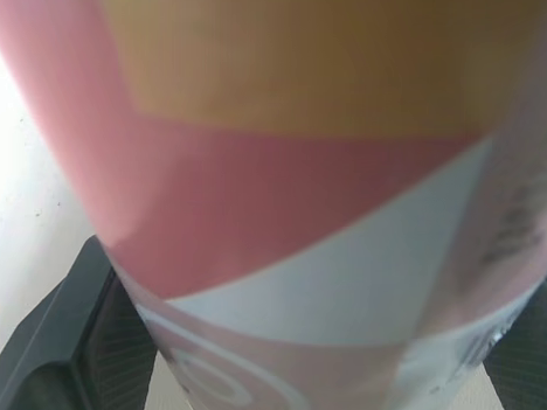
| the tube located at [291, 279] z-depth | 0.05 m |
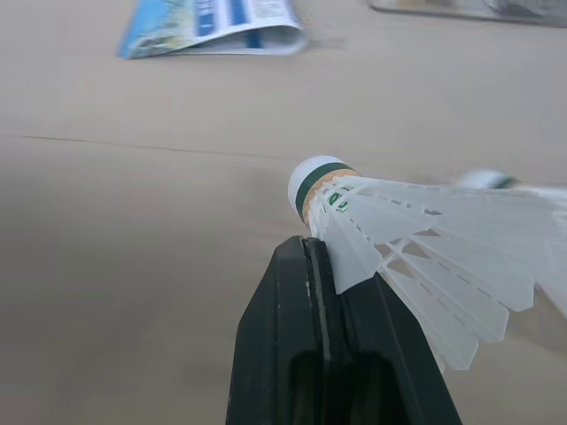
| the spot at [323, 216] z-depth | 0.10 m |
